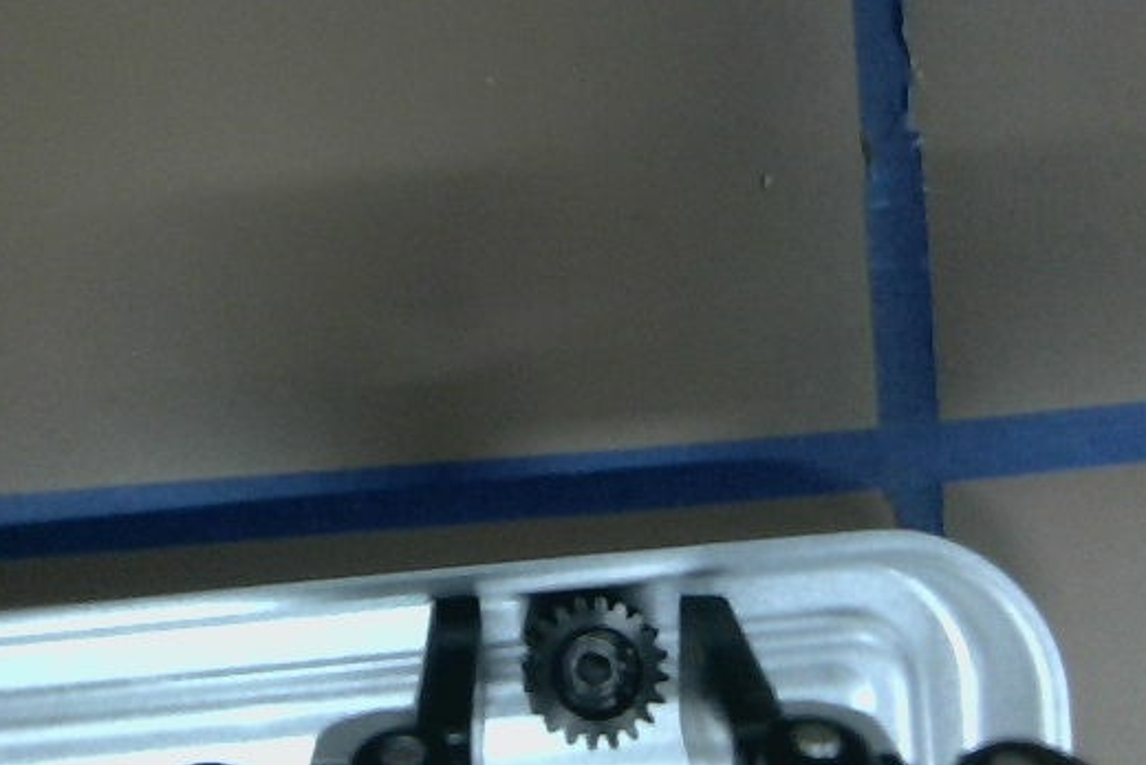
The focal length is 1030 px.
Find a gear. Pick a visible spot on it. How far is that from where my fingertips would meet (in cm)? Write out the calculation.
Where the fingertips would meet: pixel (582, 662), depth ≈ 16.0 cm
Gear: pixel (593, 669), depth ≈ 14.6 cm
Forward = object depth − fingertip depth = 14.6 − 16.0 = -1.4 cm
Right of the fingertips ≈ 0.1 cm
Down from the fingertips ≈ -0.4 cm
Total distance = √(forward² + right² + down²) = √((-1.4)² + 0.1² + (-0.4)²) = 1.5 cm
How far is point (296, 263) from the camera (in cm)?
16.3
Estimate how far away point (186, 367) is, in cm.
16.2
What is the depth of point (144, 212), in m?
0.162
